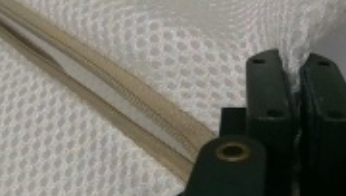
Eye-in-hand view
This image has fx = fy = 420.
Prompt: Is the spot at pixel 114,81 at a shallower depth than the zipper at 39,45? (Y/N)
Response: Y

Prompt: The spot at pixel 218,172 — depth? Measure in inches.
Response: About 2.6 inches from the camera.

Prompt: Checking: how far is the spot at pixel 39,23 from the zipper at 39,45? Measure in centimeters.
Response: Close to 0.7 centimeters.

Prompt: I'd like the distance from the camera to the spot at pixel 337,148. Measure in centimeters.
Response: It's roughly 7.2 centimeters from the lens.

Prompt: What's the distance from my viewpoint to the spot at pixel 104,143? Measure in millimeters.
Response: Its depth is about 116 millimeters.

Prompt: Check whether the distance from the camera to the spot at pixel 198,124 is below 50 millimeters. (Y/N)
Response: N

